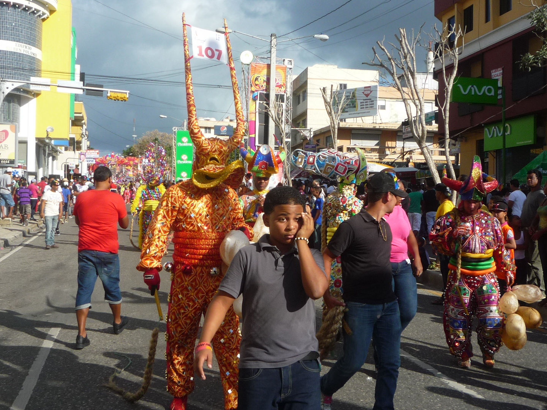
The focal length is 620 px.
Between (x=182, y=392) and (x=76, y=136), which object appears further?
(x=76, y=136)

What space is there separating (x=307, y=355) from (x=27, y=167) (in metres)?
48.8

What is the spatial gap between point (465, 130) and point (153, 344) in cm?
2262

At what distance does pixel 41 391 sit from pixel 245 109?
2372cm

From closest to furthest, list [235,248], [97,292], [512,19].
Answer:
[235,248], [97,292], [512,19]

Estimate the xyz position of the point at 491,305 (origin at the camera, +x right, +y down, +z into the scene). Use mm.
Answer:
(2055, 946, 5899)

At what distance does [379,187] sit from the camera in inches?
172

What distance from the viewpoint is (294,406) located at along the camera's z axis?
2.79 metres

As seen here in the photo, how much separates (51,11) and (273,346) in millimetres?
60995

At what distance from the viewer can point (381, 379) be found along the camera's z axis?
13.5ft

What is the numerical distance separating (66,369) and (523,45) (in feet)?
67.2

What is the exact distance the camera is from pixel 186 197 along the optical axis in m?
4.65

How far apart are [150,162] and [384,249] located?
27.1m

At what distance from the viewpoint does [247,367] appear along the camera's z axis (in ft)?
9.32

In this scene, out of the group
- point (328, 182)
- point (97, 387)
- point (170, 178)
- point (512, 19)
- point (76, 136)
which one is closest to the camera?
point (97, 387)

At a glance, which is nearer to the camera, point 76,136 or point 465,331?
point 465,331

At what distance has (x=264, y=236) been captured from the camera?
121 inches

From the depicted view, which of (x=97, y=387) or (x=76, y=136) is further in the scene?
(x=76, y=136)

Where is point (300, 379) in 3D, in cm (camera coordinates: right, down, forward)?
(12, 80, 283)

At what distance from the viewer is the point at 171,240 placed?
6590 mm

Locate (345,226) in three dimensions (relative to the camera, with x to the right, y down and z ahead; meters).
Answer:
(0.50, 0.15, 4.30)

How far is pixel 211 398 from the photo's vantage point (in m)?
5.00

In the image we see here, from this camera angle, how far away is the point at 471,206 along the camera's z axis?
19.6ft
